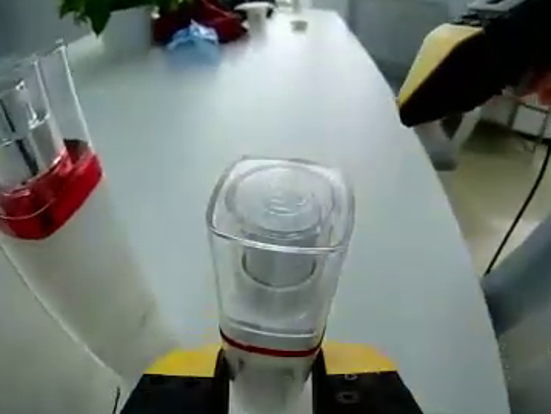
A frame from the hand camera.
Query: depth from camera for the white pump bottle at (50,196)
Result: roughly 7.7 centimetres
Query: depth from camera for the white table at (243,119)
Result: roughly 39.3 centimetres
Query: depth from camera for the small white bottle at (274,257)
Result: roughly 5.8 centimetres
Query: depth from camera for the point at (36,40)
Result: roughly 180.0 centimetres
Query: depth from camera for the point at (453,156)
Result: roughly 100.5 centimetres
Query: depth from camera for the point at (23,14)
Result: roughly 162.9 centimetres
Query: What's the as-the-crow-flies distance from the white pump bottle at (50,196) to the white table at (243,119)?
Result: roughly 33.5 centimetres
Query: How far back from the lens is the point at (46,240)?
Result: roughly 7.6 centimetres
